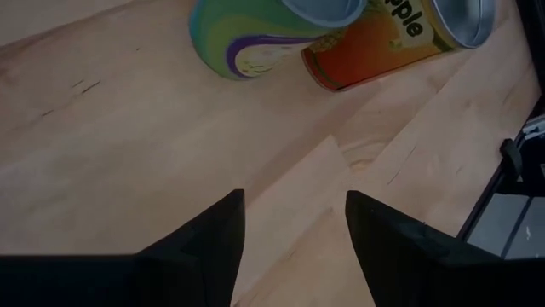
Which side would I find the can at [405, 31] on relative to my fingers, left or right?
Right
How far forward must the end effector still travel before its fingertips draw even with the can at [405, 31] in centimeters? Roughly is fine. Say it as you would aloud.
Six centimetres
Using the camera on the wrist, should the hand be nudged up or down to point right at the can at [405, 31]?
Up
